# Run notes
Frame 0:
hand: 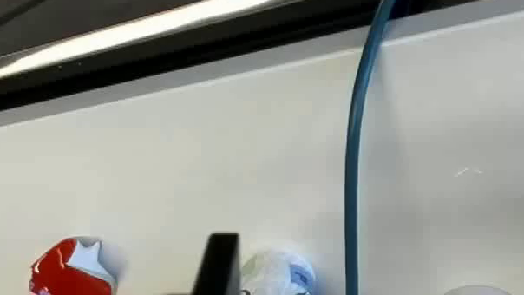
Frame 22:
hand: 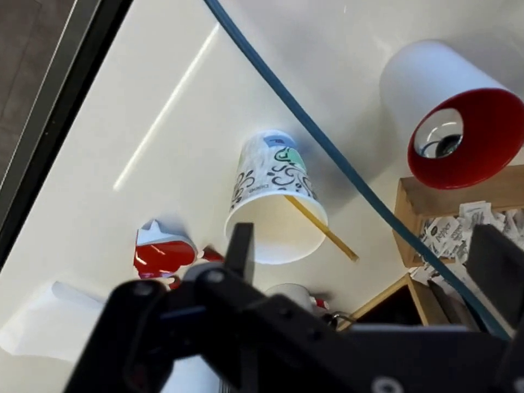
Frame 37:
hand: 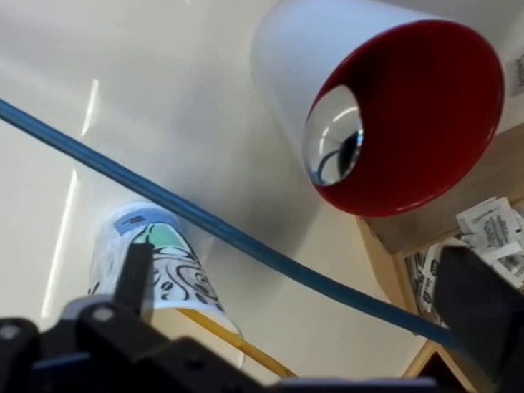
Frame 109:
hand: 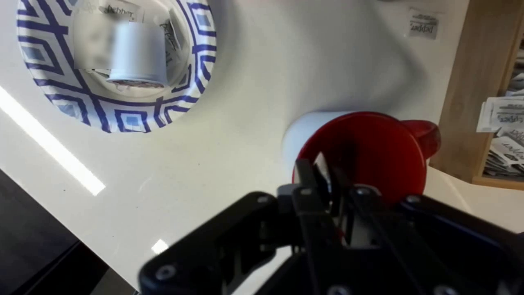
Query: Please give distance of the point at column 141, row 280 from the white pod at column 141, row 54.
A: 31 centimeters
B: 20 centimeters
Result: B
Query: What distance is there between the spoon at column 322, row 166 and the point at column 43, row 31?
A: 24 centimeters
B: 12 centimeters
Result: A
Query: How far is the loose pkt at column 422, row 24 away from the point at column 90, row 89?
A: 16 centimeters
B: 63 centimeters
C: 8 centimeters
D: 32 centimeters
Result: D
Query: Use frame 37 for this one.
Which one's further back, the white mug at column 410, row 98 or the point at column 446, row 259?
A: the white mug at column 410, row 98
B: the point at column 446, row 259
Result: A
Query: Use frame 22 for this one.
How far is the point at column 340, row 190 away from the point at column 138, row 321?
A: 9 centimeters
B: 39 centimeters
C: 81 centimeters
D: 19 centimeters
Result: B
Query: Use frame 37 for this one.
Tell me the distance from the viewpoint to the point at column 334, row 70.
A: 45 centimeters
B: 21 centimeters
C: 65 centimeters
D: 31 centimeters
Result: B
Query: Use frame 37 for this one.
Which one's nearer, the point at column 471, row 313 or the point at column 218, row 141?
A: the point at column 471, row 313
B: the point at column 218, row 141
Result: A
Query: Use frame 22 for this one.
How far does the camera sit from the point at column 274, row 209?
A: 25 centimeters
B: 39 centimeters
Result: B
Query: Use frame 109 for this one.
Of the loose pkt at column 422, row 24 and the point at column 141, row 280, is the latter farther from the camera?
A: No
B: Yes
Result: A
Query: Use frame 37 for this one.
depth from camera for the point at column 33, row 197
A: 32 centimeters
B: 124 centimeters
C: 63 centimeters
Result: A
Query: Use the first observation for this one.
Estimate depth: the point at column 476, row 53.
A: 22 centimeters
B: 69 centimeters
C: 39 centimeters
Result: C
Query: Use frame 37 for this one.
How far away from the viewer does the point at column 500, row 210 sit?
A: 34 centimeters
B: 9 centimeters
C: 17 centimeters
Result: A
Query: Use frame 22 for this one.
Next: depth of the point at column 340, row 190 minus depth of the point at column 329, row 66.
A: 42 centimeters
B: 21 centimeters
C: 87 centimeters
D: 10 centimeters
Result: D
